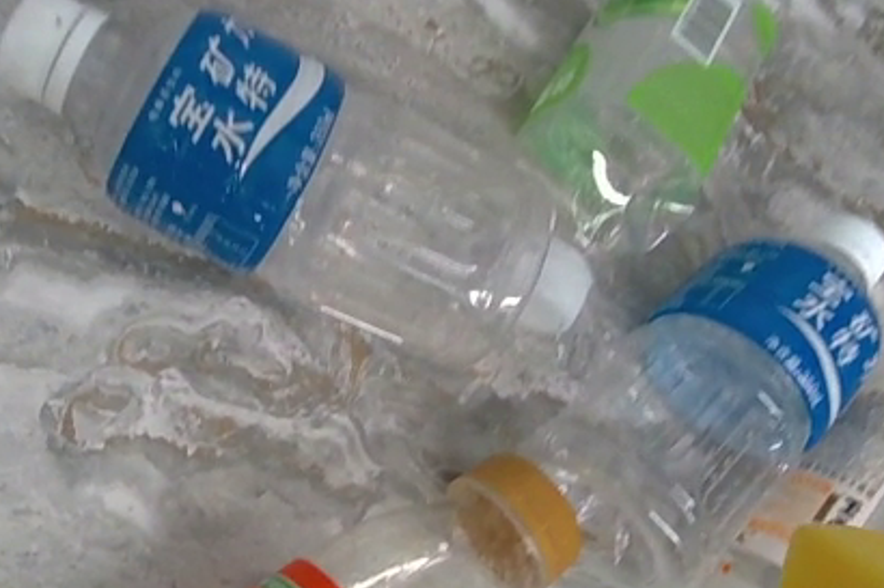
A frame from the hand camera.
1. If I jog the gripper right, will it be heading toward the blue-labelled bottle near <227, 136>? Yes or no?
no
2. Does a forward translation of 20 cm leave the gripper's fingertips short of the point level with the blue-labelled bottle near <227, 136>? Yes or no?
no
